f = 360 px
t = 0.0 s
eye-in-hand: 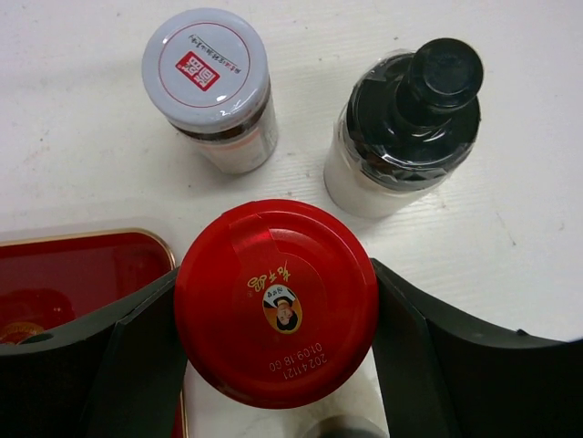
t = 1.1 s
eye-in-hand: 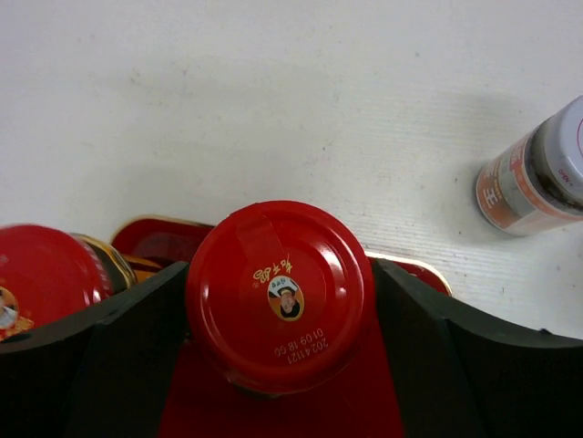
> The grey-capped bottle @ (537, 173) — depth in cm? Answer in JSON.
{"result_cm": 19.5}
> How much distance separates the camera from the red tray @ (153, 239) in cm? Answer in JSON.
{"result_cm": 25.9}
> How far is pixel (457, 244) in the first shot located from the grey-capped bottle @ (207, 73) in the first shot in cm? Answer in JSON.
{"result_cm": 19.8}
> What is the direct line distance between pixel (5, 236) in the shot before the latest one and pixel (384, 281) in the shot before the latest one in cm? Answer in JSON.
{"result_cm": 27.6}
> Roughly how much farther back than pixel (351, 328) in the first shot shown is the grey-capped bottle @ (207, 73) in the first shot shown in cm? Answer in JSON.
{"result_cm": 6.1}
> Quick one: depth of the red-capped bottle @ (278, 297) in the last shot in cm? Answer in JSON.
{"result_cm": 11.8}
